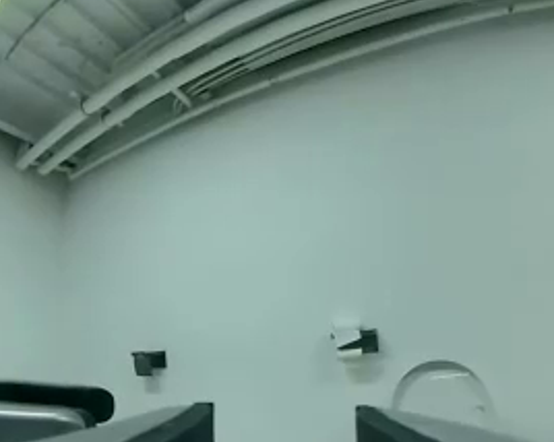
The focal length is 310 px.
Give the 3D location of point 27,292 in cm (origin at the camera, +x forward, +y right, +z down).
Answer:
(189.9, -183.8, 48.8)

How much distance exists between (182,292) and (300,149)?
3.225 feet

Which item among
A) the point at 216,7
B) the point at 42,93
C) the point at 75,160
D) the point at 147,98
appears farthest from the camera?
the point at 75,160

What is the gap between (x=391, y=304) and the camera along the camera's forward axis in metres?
1.18

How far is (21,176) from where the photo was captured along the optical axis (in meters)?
2.10

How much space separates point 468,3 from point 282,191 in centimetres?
143.5

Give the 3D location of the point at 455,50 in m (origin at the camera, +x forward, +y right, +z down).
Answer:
(1.388, 0.910, -0.897)

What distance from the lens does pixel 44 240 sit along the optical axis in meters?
2.16

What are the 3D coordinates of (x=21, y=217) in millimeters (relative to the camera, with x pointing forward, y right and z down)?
(2020, -1963, -62)

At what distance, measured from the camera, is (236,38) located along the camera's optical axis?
1500mm

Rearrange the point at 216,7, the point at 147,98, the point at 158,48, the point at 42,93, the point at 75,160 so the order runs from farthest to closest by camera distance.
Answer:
the point at 75,160 → the point at 42,93 → the point at 147,98 → the point at 158,48 → the point at 216,7

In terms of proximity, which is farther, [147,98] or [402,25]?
[147,98]

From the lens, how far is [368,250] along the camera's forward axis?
50.68 inches

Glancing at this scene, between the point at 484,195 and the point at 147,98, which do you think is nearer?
the point at 484,195

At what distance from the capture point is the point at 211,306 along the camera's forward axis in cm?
152.1

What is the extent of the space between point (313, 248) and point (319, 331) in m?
0.37

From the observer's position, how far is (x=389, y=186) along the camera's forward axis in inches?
52.53

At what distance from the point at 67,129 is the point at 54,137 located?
0.447 ft

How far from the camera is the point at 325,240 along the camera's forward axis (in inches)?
54.37

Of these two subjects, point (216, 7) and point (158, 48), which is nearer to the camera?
point (216, 7)

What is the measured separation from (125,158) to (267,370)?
1832 mm

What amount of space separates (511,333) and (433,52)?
1.39m

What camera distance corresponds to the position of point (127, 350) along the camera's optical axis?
1.68 metres
